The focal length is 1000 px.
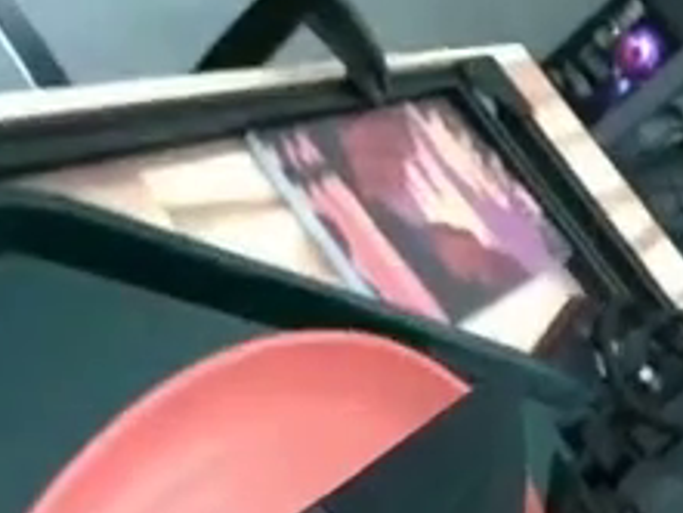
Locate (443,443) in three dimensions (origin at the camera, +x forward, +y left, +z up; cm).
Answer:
(8.7, -0.9, -1.6)

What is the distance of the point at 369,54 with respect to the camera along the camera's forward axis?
663 mm

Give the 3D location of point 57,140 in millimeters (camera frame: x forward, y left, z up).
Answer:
(497, 123, 52)

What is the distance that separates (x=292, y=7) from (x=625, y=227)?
339mm

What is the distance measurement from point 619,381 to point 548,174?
39.9 cm

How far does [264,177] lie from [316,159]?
47 millimetres

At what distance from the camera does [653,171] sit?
265.7 centimetres

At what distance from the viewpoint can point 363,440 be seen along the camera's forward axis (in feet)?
1.39

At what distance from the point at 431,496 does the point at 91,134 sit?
458mm

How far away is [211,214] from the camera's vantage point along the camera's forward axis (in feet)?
1.78

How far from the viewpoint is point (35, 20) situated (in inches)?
73.39

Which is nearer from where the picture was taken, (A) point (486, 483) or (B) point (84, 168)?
(A) point (486, 483)

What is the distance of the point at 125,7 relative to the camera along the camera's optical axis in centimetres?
202.6

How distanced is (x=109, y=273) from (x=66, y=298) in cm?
2.5

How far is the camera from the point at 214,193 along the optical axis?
0.55m

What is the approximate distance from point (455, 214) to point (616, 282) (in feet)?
0.49

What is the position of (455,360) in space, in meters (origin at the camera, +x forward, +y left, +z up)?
(0.576, -0.066, -0.059)

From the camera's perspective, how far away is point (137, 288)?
487mm

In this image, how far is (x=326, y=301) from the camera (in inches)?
20.80
